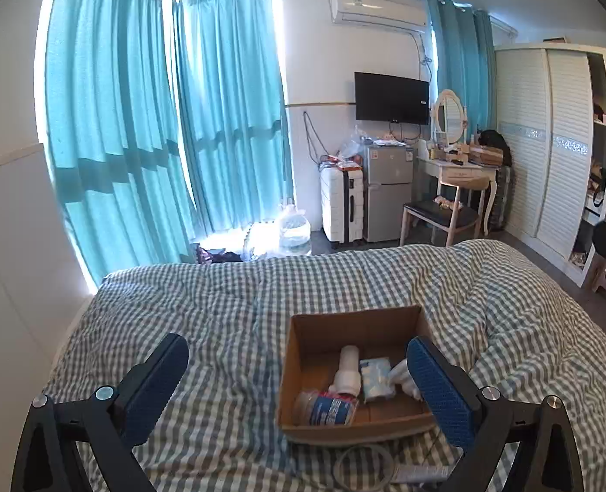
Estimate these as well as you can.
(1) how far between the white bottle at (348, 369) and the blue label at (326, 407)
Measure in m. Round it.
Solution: 0.08 m
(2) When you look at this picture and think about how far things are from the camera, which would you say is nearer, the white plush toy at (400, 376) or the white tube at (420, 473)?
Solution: The white tube is closest.
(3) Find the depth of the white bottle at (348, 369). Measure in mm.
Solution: Roughly 391 mm.
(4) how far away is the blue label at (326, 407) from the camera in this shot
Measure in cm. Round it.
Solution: Roughly 32 cm from the viewpoint.
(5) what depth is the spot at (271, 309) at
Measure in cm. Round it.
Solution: I'd say 56 cm.
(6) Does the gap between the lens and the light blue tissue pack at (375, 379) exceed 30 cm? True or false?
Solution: true
